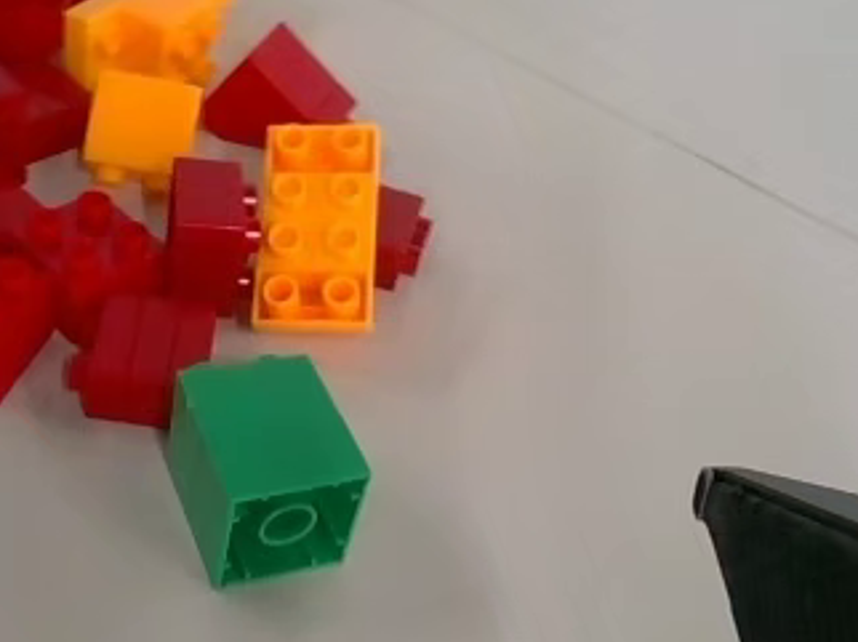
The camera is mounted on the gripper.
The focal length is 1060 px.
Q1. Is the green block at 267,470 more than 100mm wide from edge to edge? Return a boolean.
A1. False

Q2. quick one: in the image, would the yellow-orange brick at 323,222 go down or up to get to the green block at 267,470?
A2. Down

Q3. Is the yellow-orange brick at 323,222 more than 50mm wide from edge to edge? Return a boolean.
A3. False

